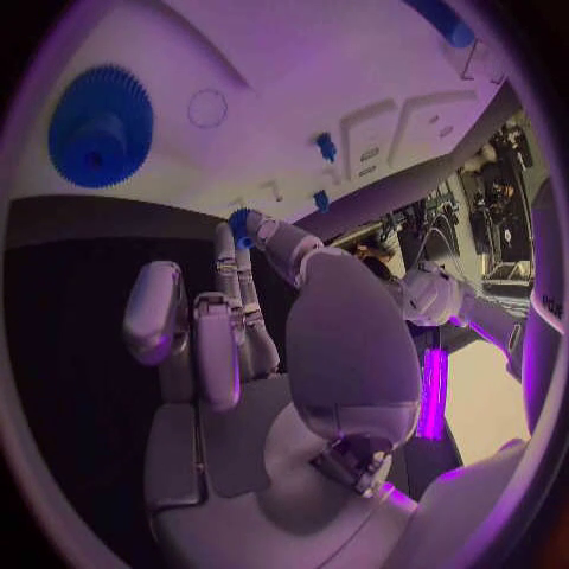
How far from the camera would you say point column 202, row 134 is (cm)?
8.3 cm
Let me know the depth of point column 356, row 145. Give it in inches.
5.5 in
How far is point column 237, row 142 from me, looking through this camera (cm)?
10.2 cm
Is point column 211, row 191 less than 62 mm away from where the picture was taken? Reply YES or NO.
NO
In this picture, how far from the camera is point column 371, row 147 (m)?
0.146 m
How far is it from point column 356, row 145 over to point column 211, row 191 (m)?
0.159 m
